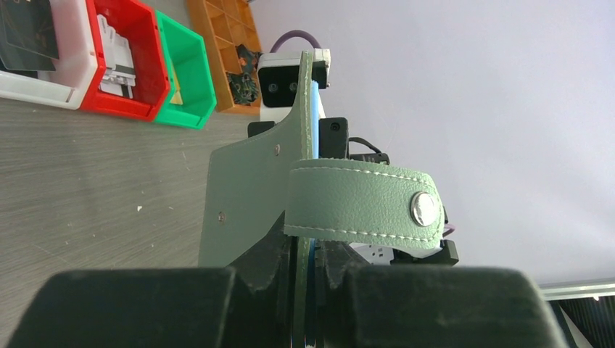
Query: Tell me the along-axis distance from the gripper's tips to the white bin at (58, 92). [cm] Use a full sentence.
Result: The fingertips would draw level with the white bin at (58, 92) after a forward move of 23.8 cm.
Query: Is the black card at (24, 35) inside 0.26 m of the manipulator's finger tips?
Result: no
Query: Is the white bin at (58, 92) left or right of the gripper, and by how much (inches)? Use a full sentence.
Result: Measured sideways from the fingers, the position of the white bin at (58, 92) is 11.8 in left.
